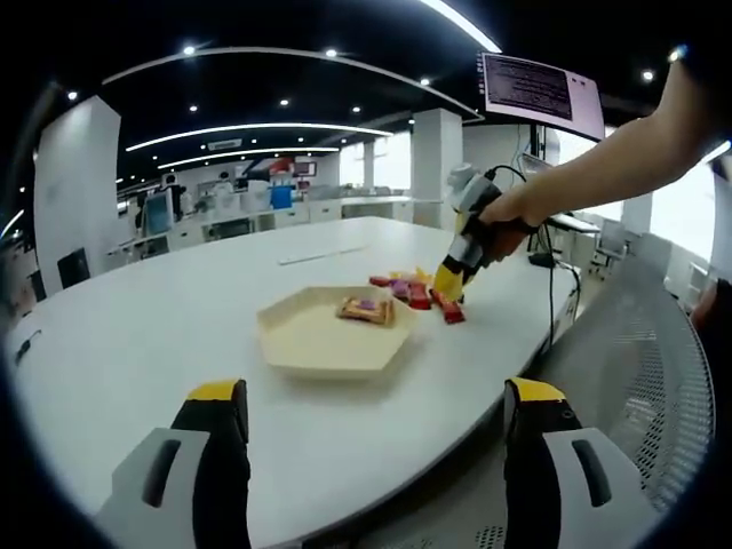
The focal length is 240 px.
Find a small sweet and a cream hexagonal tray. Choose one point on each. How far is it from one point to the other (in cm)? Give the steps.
Small sweet: pixel (372, 311), depth ≈ 33.9 cm
Cream hexagonal tray: pixel (305, 340), depth ≈ 29.9 cm
Gap across the image ≈ 9.2 cm
Depth gap = 33.9 − 29.9 = 4.0 cm
Total distance = √(gap across the image² + depth gap²) = √(9.2² + 4.0²) = 10.0 cm
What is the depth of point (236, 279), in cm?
51.1
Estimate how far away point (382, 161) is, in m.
5.208
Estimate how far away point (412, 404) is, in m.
0.209
